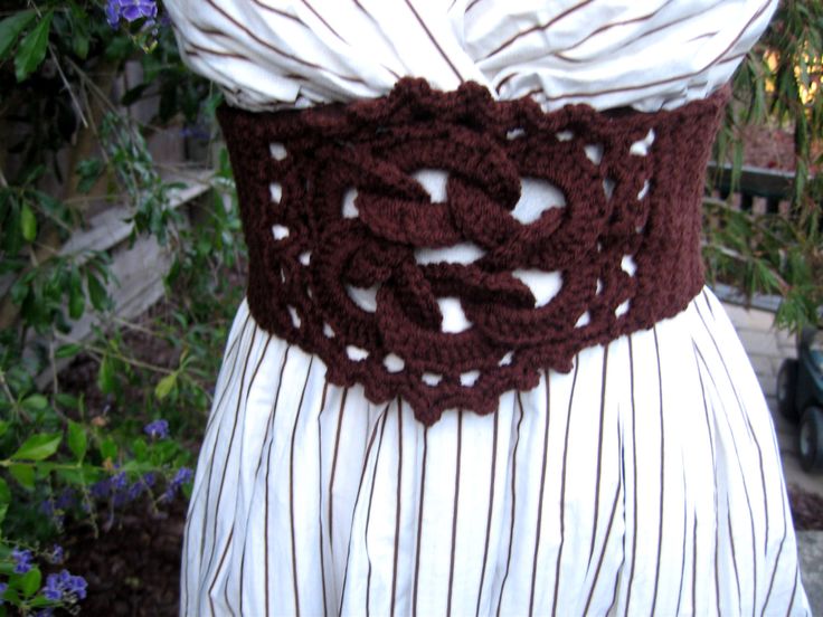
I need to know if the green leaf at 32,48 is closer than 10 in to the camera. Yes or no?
no

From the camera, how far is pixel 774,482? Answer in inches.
30.2

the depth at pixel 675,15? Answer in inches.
25.5

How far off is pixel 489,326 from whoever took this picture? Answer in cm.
67.7

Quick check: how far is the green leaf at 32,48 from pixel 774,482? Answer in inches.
23.2

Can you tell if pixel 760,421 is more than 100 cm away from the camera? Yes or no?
no

